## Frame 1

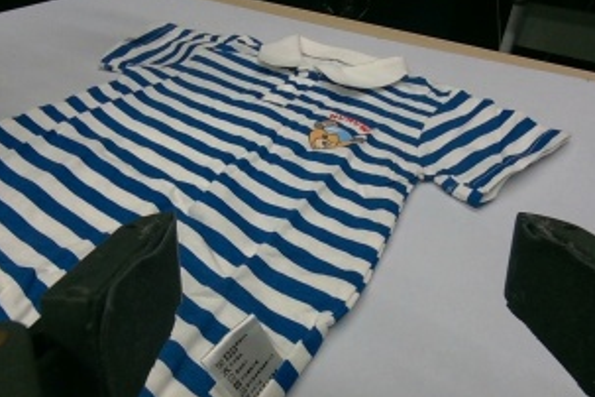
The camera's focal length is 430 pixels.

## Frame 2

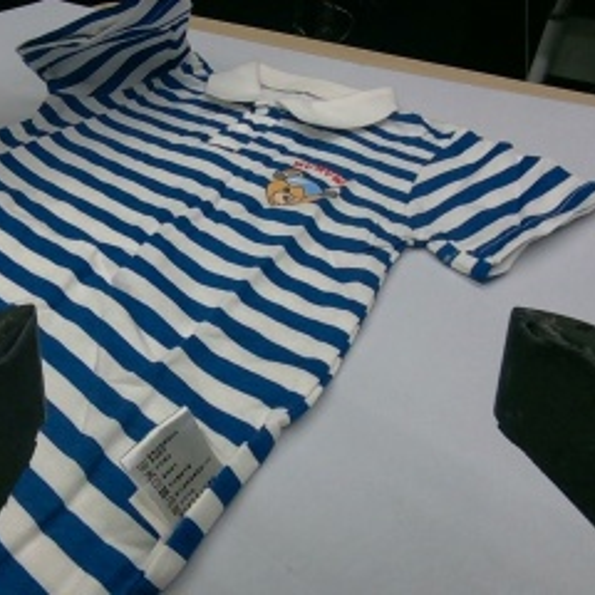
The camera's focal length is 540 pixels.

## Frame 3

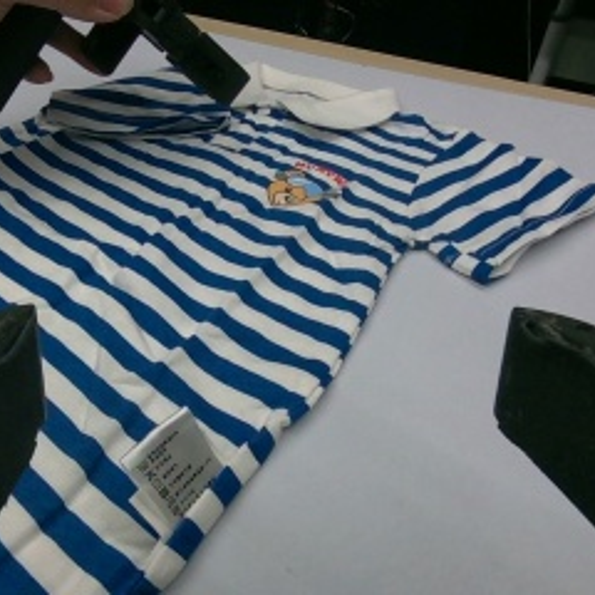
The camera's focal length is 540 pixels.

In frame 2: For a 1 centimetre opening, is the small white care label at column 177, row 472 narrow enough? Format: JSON {"answer": false}
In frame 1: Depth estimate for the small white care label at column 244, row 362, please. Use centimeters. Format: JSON {"answer_cm": 15.2}
